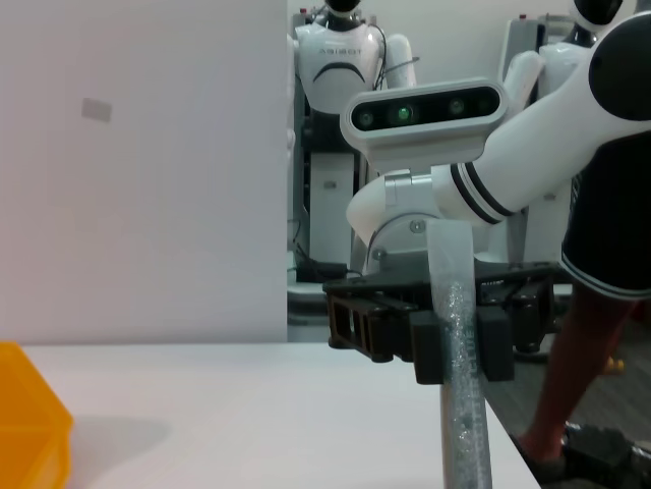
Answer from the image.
Find out if the point at column 528, row 383 is farther than 110 centimeters from the camera
1. Yes
2. No
1
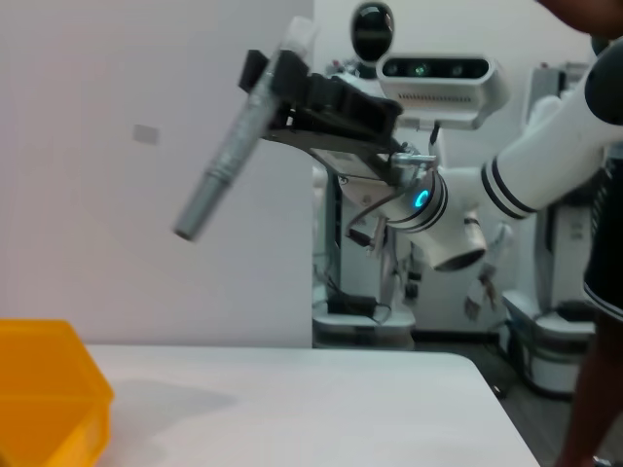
Find out if the point at column 447, row 397 is farther than 30 centimeters from the camera
1. Yes
2. No
1
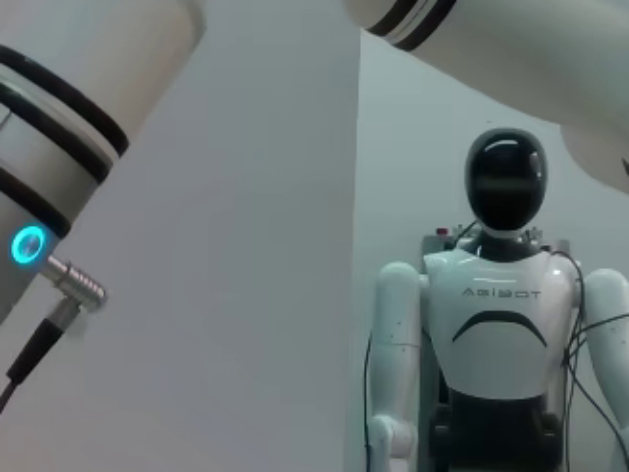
Find out if the point at column 476, row 242 is farther than 300 centimeters from the camera
1. No
2. Yes
1
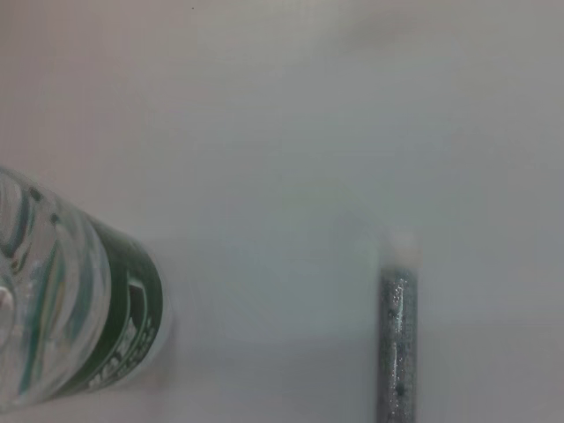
Find out if the point at column 561, row 303 is farther than 30 centimeters from the camera
1. No
2. Yes
1
